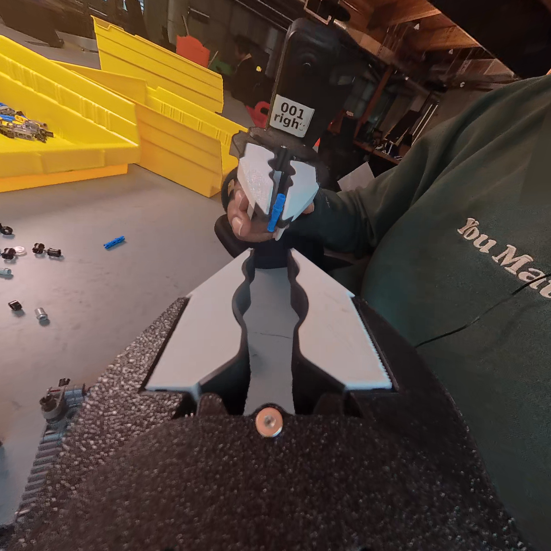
Question: Give me the depth of the surface at (257, 375). Measure in centimeters.
Answer: 20.4

Question: For this image, determine the depth of the surface at (52, 349). Measure in centimeters.
Answer: 16.3

Question: Tell me the distance between the camera and the surface at (329, 221). Measure in centimeters.
Answer: 34.0

